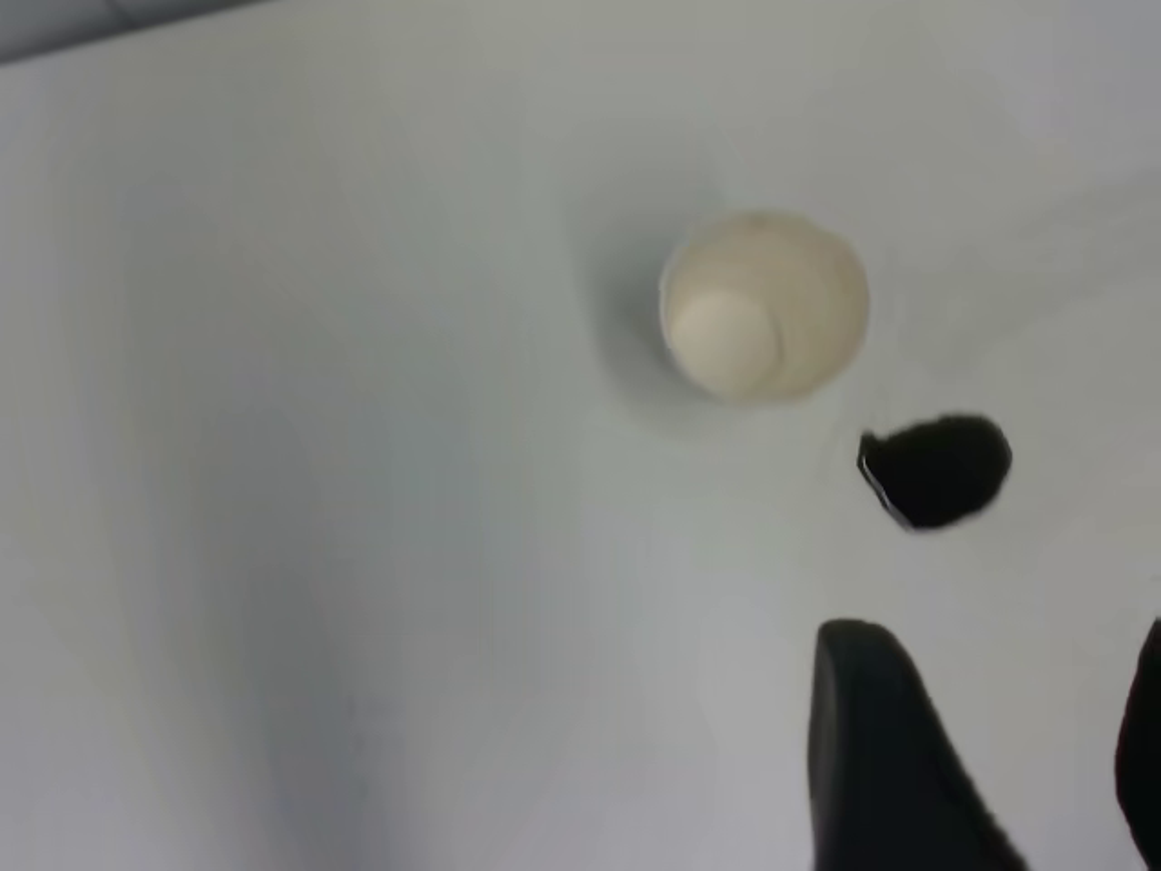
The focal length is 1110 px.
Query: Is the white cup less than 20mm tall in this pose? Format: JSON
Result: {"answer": false}
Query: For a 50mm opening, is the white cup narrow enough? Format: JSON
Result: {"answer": false}
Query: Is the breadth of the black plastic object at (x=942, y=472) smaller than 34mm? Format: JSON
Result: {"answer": false}
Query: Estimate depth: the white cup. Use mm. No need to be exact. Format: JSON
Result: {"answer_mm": 575}
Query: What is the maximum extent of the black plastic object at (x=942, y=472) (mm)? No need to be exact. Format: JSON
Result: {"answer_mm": 74}
